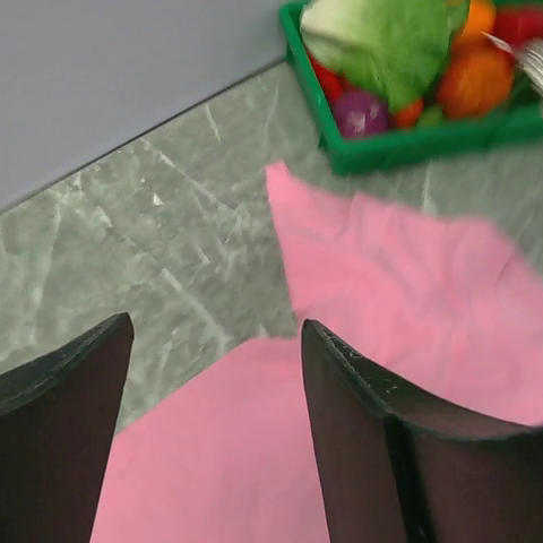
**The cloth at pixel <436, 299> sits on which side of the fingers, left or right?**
Right

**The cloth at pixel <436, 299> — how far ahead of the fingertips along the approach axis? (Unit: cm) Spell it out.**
Seventeen centimetres

